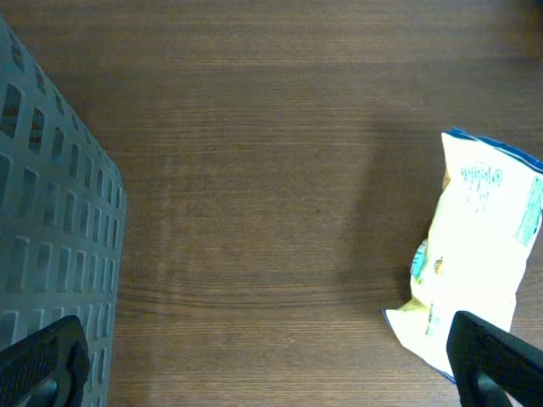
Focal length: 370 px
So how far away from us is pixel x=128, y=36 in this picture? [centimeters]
44.5 cm.
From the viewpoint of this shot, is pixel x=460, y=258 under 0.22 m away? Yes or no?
No.
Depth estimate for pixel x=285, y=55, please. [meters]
0.430 m.
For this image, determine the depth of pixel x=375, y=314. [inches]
14.0 in.
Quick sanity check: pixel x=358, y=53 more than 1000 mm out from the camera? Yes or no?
No.
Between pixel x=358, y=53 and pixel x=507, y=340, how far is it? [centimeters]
40.8 cm.
